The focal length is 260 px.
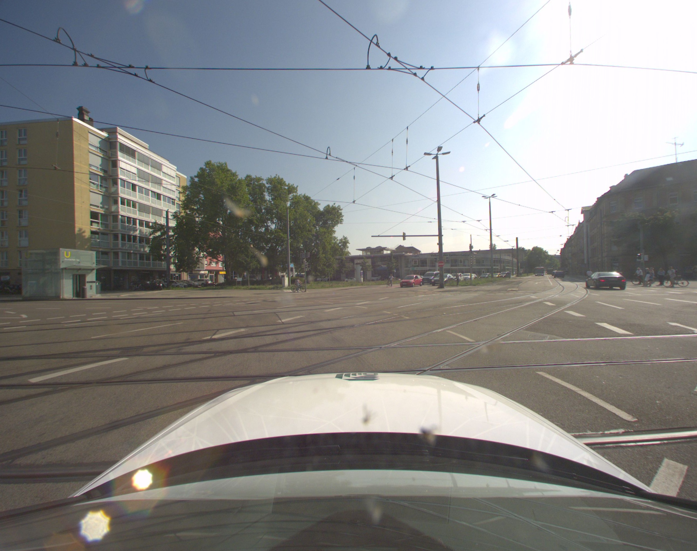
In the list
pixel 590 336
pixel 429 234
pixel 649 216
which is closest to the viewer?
pixel 590 336

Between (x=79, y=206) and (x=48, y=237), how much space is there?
5.69m

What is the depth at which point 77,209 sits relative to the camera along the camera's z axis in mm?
34558

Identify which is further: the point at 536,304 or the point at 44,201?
the point at 44,201

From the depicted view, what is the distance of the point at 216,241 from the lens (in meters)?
40.3

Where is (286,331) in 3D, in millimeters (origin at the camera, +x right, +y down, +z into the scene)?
(-1845, 1559, 7215)

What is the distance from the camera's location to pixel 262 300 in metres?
17.1

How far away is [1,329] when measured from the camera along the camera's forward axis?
8.64 metres

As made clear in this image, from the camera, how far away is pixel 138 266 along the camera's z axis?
1649 inches

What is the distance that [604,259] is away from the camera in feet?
170

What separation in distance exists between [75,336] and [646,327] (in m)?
15.2

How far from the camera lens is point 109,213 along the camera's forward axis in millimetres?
38634

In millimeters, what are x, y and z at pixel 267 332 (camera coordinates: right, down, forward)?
(-2404, 1602, 7296)

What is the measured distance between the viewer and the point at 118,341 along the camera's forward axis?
6455mm

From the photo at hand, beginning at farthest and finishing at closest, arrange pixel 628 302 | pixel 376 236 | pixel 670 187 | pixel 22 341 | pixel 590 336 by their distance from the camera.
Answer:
pixel 670 187, pixel 376 236, pixel 628 302, pixel 22 341, pixel 590 336

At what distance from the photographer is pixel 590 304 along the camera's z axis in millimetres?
11267

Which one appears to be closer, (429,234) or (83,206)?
(429,234)

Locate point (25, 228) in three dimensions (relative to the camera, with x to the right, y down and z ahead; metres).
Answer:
(-43.72, -5.97, 34.82)

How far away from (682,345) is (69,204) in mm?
53539

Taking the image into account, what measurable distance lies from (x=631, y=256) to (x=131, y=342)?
223ft

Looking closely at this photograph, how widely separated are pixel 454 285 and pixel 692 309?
67.2 feet

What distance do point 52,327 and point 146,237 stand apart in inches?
1690

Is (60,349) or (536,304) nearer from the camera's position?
(60,349)
